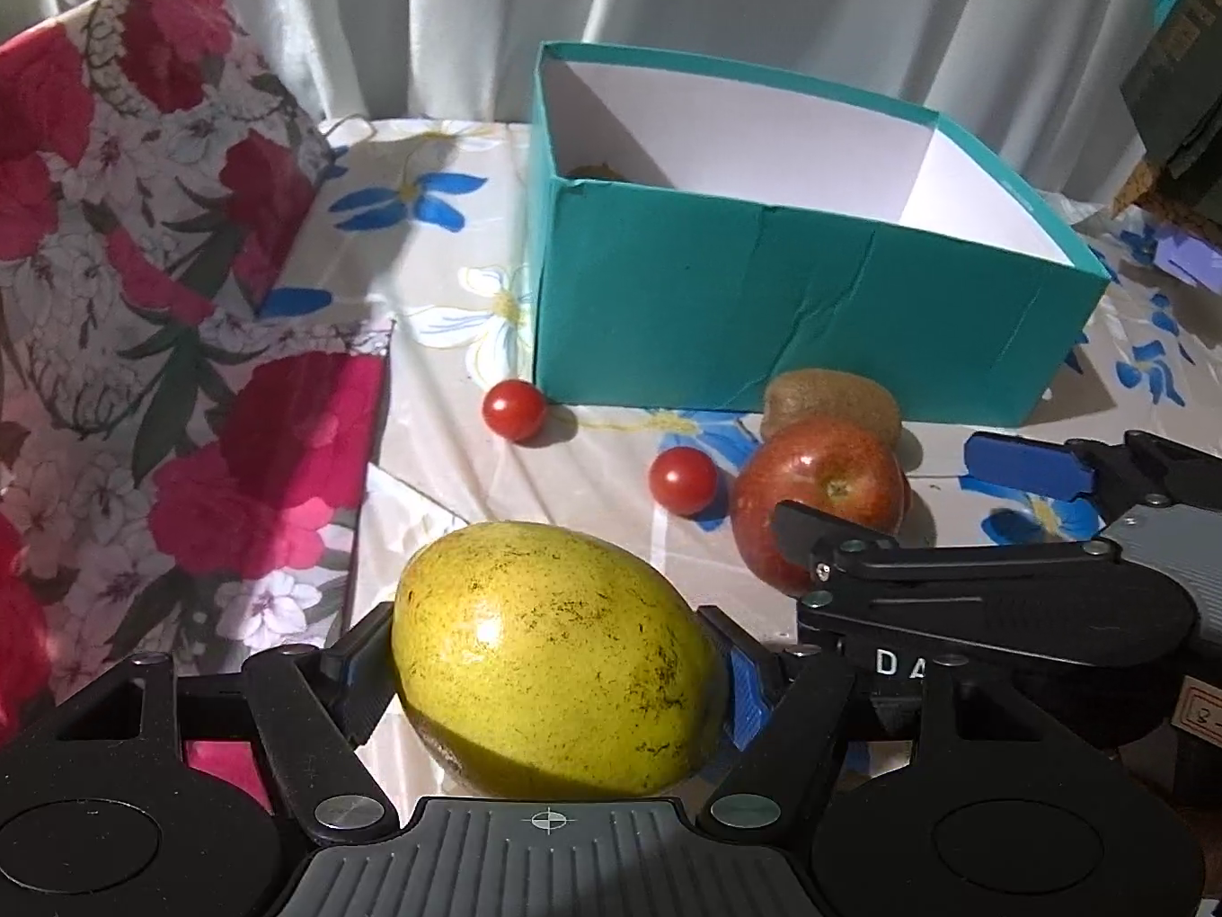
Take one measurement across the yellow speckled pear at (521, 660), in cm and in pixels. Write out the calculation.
Actual size: about 5.7 cm
Edge pixels: (394, 660), (722, 660)
Size in the image = 722 - 394 = 328 px
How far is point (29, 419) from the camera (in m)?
0.194
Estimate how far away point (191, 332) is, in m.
0.293
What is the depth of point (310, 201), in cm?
40.2
